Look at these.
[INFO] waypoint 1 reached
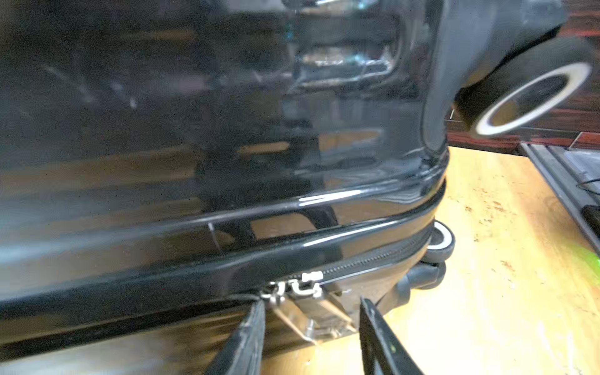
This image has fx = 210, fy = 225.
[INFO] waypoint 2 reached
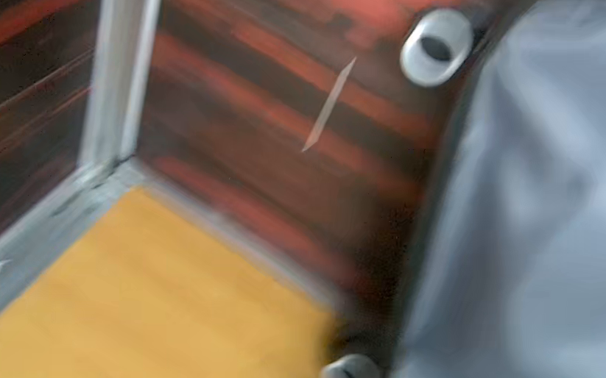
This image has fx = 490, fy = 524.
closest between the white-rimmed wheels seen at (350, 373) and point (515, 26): point (515, 26)
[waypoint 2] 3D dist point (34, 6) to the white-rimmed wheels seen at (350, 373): 465 mm
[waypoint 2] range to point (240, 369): 527 mm
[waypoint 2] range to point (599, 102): 337 mm
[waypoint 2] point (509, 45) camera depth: 342 mm
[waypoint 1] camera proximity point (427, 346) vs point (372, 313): point (372, 313)
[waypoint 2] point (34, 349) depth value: 458 mm
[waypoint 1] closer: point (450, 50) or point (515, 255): point (450, 50)
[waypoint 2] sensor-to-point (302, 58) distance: 459 mm
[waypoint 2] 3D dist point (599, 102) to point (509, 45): 66 mm
